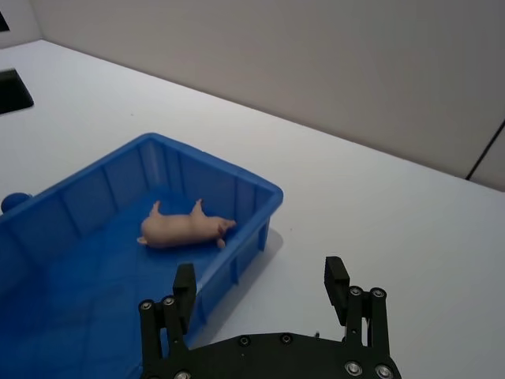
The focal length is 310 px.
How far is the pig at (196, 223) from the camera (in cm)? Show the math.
Physical span ~ 9.4 cm
Edges: (142, 223), (235, 223)
Span in the image = 235 - 142 = 93 px
Depth = focal length * physical span / span in the image = 310 * 9.4 / 93 = 31.3 cm
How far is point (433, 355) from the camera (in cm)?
25.2
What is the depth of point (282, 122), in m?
0.526
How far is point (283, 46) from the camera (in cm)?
47.2
